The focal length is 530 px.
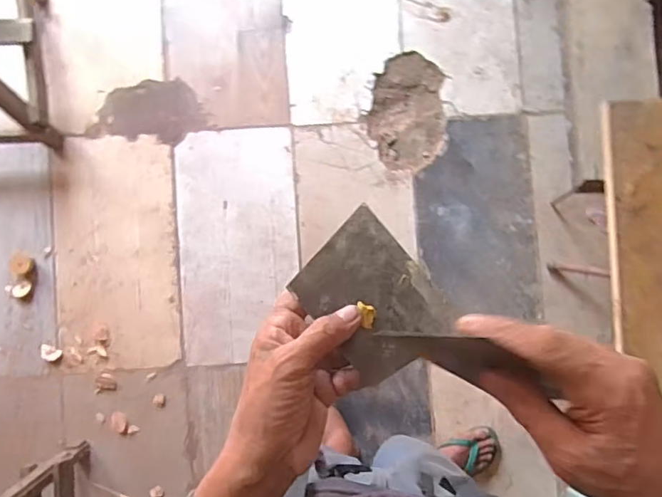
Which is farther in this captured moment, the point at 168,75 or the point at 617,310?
the point at 168,75

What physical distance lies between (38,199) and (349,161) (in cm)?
79.4

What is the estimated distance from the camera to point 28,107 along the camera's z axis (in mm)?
1302

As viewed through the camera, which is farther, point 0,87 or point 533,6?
point 533,6

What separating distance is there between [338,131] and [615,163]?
88.6cm

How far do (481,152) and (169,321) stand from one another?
2.922ft

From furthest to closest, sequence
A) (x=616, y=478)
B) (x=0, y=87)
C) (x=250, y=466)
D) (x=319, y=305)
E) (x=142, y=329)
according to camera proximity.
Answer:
(x=142, y=329) → (x=0, y=87) → (x=319, y=305) → (x=250, y=466) → (x=616, y=478)

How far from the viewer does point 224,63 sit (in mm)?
1464

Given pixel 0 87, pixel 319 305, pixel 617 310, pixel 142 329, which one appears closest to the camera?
pixel 319 305

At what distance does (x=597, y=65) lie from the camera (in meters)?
1.184

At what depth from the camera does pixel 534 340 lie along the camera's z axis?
28.4 centimetres

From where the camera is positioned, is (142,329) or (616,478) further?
(142,329)

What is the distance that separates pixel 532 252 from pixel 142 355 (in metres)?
1.024

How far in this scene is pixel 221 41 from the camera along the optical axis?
1.466m

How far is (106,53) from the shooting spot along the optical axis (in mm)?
1460

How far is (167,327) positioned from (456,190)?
2.648 feet

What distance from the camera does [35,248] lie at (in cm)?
141.0

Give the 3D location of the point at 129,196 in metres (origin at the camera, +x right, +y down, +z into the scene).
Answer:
(-0.504, -0.123, 1.426)

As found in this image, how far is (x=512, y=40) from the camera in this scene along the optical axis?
4.684 ft

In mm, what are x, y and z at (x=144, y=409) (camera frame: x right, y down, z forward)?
(-455, 399, 1321)

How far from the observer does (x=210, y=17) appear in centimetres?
147.6

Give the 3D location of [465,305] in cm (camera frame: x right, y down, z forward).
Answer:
(34.9, 14.8, 134.9)

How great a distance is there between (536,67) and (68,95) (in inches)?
46.48
